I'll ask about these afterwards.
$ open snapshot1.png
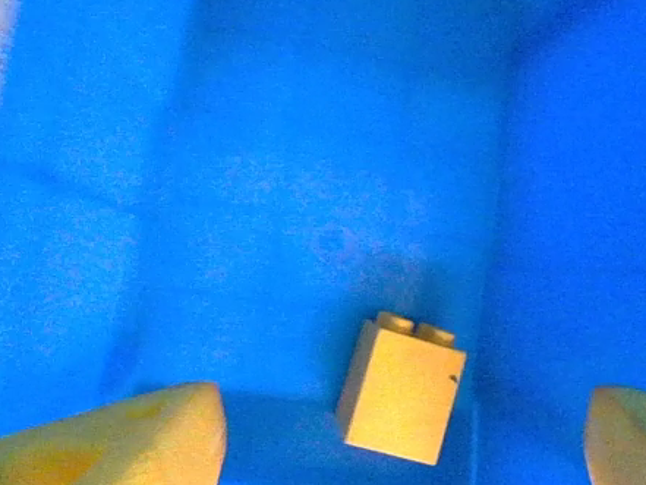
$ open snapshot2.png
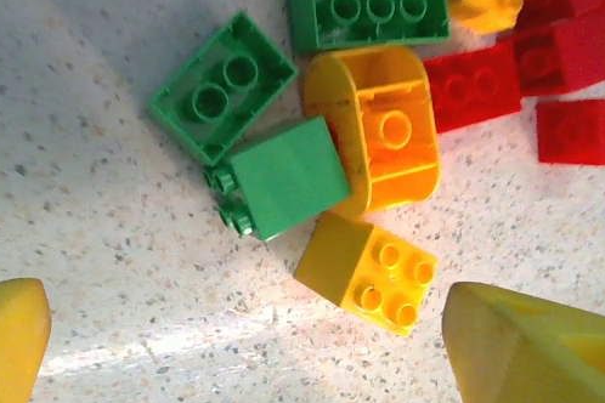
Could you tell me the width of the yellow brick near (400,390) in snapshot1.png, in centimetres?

3.8 centimetres

